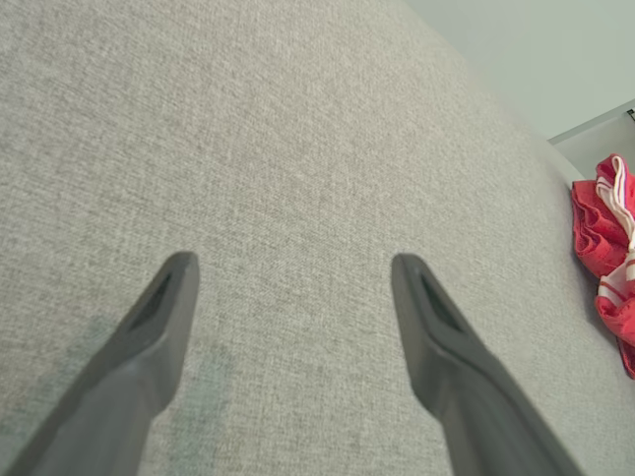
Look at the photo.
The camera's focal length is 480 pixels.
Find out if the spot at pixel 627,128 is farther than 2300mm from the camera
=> yes
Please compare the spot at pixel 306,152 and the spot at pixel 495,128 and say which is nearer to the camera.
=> the spot at pixel 306,152
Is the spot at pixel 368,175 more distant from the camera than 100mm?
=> yes
